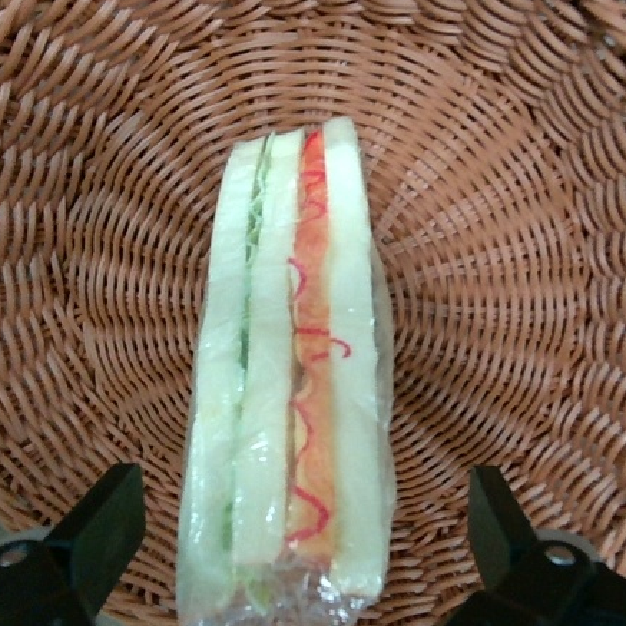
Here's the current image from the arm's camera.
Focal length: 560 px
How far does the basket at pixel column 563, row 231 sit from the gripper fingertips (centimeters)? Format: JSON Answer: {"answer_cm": 13.1}
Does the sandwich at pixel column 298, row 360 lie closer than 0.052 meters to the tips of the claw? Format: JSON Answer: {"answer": true}
